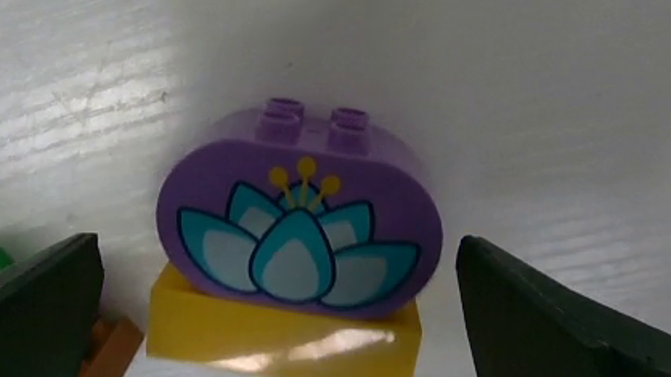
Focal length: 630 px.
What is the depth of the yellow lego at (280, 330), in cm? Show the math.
Actual span ≈ 6.3 cm
Endpoints: (150, 312), (418, 351)
Span in pixels = √((418 − 150)² + (351 − 312)²) = 271 px
Depth = focal length × actual span / span in pixels = 630 × 6.3 / 271 = 14.6 cm
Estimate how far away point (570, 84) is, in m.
0.15
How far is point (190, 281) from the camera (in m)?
0.14
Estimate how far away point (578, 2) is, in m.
0.15
